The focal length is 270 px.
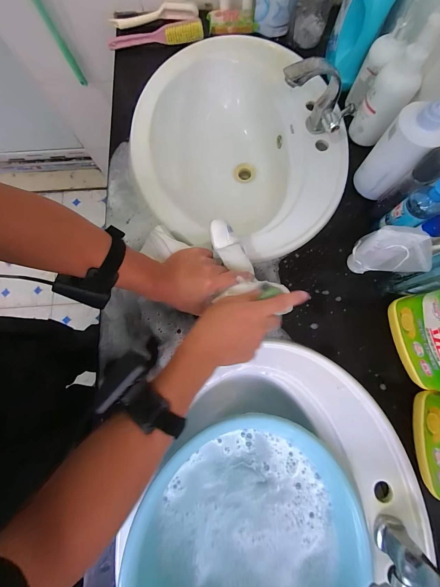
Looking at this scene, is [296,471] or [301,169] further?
[301,169]

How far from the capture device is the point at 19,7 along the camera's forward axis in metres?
0.698

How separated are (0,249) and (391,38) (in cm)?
65.3

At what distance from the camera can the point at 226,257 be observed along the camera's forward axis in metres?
0.434

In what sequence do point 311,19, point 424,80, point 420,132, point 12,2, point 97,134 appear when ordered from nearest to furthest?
point 420,132, point 424,80, point 311,19, point 12,2, point 97,134

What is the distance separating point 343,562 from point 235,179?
757 mm

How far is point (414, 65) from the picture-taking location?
39.0cm

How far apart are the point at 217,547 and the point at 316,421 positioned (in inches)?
9.39

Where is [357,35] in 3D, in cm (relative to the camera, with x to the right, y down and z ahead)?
(26.7, -50.0, 47.2)

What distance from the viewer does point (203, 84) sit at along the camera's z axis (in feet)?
1.942

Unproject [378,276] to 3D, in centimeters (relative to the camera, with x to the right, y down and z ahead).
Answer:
(29.9, -3.6, 50.3)

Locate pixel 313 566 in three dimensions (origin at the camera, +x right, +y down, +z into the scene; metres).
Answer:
(0.141, 0.401, 0.448)

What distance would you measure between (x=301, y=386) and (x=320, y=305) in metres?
0.144

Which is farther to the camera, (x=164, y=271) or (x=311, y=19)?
(x=311, y=19)

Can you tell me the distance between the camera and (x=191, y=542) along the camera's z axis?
0.461 metres

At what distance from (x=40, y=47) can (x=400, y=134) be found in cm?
106.9

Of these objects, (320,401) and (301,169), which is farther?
(301,169)

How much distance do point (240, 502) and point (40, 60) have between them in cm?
131.1

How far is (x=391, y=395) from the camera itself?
1.542 ft

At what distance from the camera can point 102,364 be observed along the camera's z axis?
0.507 m

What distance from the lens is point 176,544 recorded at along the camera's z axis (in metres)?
0.459

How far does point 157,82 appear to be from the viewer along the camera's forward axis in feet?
1.899

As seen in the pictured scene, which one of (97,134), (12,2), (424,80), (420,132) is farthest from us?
(97,134)
